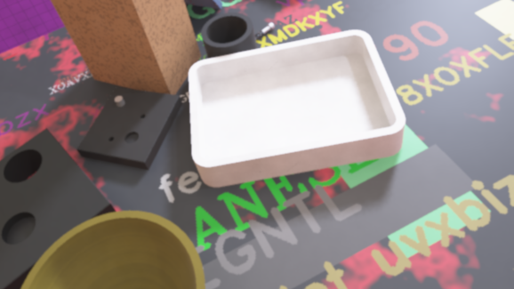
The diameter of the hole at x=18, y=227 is 0.02 metres.
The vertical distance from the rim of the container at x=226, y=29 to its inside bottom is 0.03 metres.
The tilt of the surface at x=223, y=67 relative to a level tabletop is 90°.
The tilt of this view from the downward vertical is 38°.
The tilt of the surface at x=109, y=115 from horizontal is 0°.
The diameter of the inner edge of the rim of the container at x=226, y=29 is 0.03 metres.
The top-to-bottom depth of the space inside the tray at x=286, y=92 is 0.02 metres.
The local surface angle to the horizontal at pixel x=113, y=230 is 67°.
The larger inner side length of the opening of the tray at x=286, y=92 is 0.13 metres.
